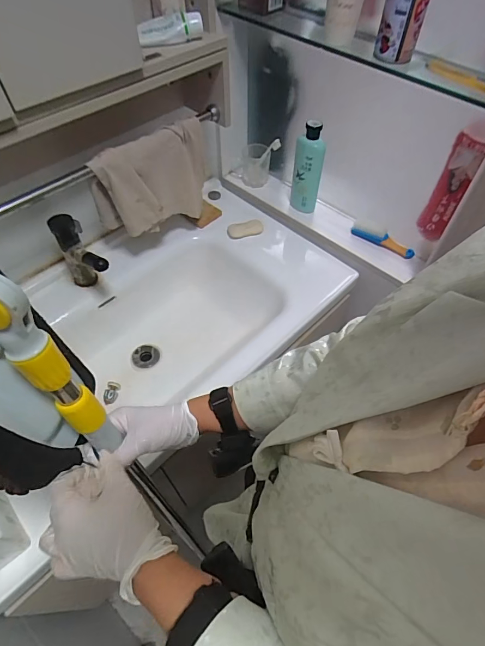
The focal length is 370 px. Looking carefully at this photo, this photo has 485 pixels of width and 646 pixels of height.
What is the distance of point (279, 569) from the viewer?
0.856 ft

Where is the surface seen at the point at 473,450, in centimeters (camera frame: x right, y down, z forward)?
(12.0, 6.6, 18.4)

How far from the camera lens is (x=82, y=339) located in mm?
852

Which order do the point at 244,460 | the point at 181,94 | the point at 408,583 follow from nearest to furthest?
the point at 408,583 < the point at 244,460 < the point at 181,94

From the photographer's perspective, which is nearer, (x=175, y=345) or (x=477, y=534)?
(x=477, y=534)

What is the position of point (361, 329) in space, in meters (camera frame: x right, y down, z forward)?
(0.096, 0.006, 0.296)

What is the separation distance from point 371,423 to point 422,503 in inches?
2.44

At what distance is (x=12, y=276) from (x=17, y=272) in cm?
1.3

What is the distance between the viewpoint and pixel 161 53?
648 mm

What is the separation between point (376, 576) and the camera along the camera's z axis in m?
0.194

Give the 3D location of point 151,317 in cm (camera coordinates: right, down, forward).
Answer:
(-21.5, -1.0, 90.6)

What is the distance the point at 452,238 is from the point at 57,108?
25.55 inches

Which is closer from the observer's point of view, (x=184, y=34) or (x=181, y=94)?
(x=184, y=34)

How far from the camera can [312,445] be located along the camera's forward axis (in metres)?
0.282

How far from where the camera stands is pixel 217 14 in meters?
0.788

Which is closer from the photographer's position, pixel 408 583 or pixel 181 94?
pixel 408 583

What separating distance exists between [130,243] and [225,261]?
22.8cm

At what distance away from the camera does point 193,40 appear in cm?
66.7

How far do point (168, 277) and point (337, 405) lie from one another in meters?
0.692

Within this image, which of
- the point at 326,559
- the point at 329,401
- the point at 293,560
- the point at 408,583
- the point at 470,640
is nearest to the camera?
the point at 470,640

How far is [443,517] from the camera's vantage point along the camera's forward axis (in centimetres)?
18.0

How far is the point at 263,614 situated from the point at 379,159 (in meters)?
0.949

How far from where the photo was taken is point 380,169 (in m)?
0.940
